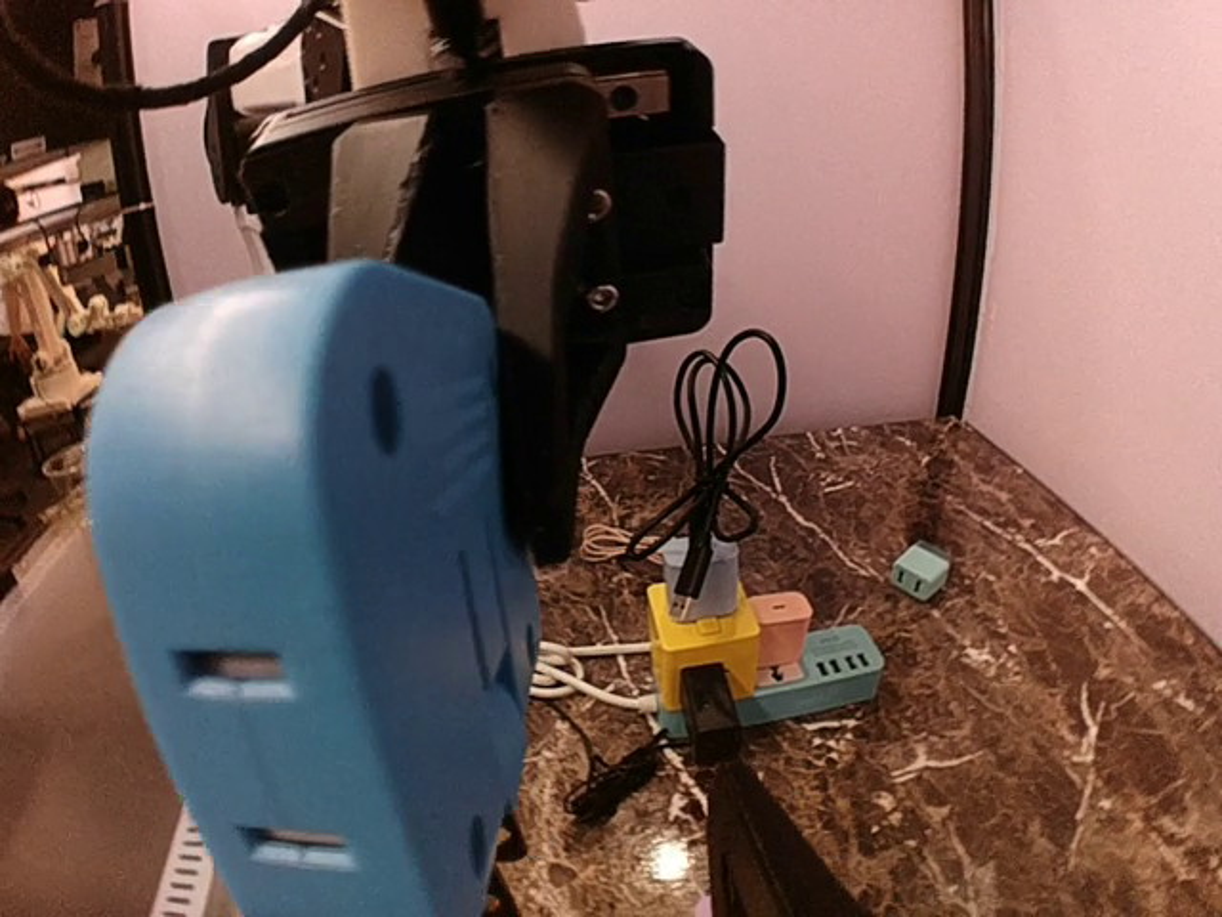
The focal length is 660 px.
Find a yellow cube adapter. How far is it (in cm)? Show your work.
Location: (728, 640)
Endpoints: (652, 647), (759, 641)
Size in pixels = √((759 − 652)² + (647 − 641)²) = 107 px
True size ≈ 6.3 cm
Distance = focal length × true size / size in pixels = 660 × 6.3 / 107 = 38.9 cm
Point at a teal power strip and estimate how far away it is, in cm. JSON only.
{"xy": [842, 660], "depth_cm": 41.3}
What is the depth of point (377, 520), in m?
0.039
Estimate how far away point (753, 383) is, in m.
0.789
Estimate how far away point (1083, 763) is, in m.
0.327
